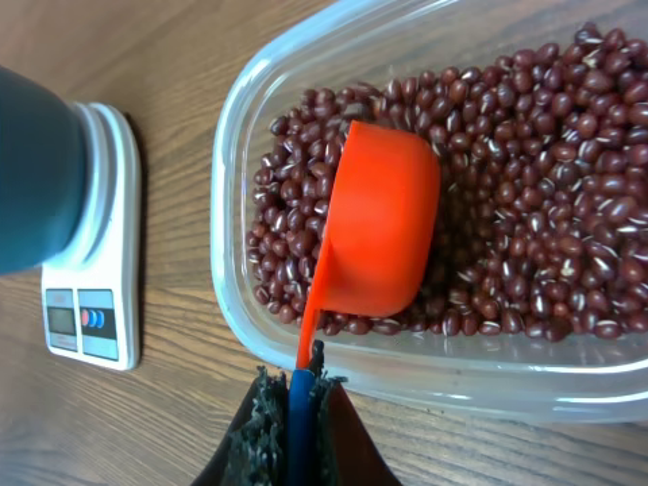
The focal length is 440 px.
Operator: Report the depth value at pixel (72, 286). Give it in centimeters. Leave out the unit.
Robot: 37.1
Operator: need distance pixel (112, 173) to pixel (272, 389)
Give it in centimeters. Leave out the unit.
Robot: 30.2
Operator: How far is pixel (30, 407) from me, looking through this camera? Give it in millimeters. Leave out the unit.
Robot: 471
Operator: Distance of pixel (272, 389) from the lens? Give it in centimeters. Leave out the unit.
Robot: 8.0
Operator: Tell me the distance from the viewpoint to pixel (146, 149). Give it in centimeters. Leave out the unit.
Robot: 35.3
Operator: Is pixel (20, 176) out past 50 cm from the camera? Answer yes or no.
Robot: no
